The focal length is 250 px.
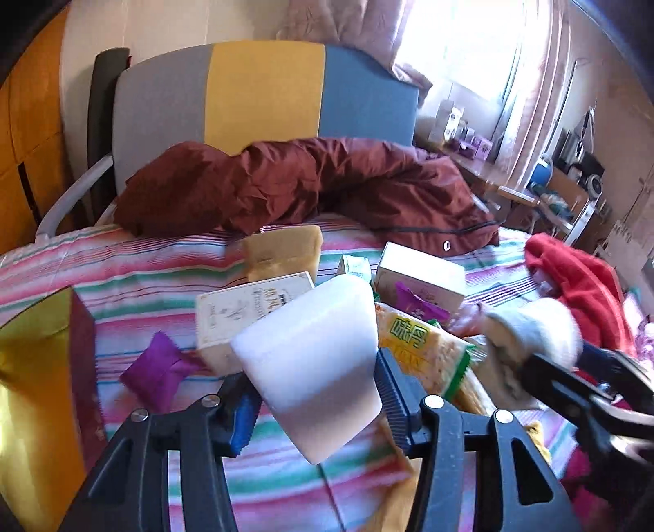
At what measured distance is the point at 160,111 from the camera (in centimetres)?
54.5

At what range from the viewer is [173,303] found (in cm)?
22.9

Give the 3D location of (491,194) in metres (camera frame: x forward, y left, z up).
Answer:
(0.833, -0.712, 0.382)

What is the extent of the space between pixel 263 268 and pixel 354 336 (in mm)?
146

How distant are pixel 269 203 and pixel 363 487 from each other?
0.306 metres

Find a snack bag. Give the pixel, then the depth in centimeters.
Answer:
(425, 348), 17.6 centimeters

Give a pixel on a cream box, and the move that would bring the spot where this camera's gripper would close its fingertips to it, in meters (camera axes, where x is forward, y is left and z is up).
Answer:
(249, 311), offset (0.050, 0.053, 0.016)

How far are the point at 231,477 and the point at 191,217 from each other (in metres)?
0.264

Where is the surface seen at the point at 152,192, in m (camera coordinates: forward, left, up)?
(0.250, 0.214, 0.119)

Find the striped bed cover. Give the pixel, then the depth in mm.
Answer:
(123, 266), 246 mm

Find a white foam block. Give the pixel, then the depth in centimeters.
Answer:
[315, 360], 9.4 centimeters

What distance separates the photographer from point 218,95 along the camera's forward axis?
0.572 meters

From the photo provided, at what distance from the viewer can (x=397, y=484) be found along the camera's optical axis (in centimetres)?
14.8

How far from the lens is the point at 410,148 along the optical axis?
0.368 metres

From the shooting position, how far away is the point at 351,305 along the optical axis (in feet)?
0.324

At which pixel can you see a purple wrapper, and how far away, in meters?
(155, 368), 0.157 meters

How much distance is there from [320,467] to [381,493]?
54 mm

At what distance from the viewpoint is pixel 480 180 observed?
0.733 meters

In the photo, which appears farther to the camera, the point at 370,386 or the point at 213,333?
the point at 213,333

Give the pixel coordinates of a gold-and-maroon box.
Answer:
[45, 368]

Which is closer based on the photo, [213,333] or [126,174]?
[213,333]

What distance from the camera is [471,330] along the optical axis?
235mm

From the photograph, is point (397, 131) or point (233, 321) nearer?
point (233, 321)
